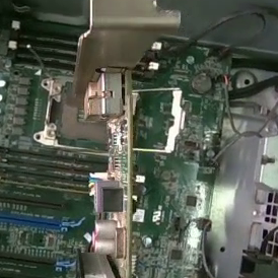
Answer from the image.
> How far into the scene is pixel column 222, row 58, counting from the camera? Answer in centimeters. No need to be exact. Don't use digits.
forty-five centimetres
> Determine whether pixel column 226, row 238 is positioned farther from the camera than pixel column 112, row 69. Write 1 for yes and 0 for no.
1
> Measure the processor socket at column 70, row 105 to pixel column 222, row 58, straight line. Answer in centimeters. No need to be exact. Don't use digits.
seventeen centimetres
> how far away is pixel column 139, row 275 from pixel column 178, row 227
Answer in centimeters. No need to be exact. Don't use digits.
six centimetres
